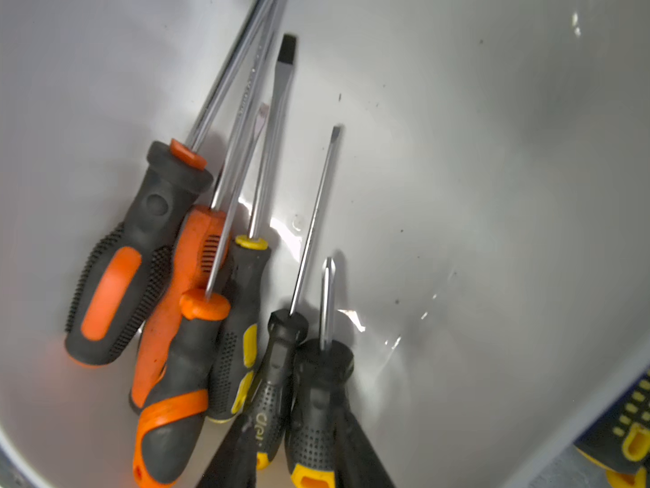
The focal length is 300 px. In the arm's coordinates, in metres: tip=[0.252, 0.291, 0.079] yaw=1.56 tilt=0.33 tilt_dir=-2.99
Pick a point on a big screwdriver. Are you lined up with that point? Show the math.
Big screwdriver: at (270, 396)
Going straight down, the gripper lands at: (296, 374)
Gap right in the image ≈ -0.013 m
Gap up in the image ≈ -0.011 m
Image right, in the arm's axes = (cos(yaw), sin(yaw)) = (cos(1.56), sin(1.56)) = (0.011, 1.000)
Image up, in the arm's axes = (-sin(yaw), cos(yaw)) = (-1.000, 0.011)
Move = gap right × image right + gap up × image up = -0.013 × (0.011, 1.000) + (-0.011) × (-1.000, 0.011) = (0.011, -0.013) m
Goal = tip + move = (0.252, 0.291) + (0.011, -0.013) = (0.263, 0.278) m
Length of the move = √(0.011² + (-0.013)²) = 0.017 m
Lined up (within 0.02 m)? 0.017 < 0.02, so yes
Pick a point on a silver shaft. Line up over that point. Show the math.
Silver shaft: at (335, 129)
Going straight down, the gripper lands at: (296, 374)
Gap right in the image ≈ 0.014 m
Gap up in the image ≈ 0.097 m
Image right, in the arm's axes = (cos(yaw), sin(yaw)) = (cos(1.56), sin(1.56)) = (0.011, 1.000)
Image up, in the arm's axes = (-sin(yaw), cos(yaw)) = (-1.000, 0.011)
Move = gap right × image right + gap up × image up = 0.014 × (0.011, 1.000) + 0.097 × (-1.000, 0.011) = (-0.097, 0.015) m
Goal = tip + move = (0.252, 0.291) + (-0.097, 0.015) = (0.155, 0.306) m
Length of the move = √((-0.097)² + 0.015²) = 0.098 m
Already lined up (within 0.02 m)? 0.098 ≥ 0.02, so no
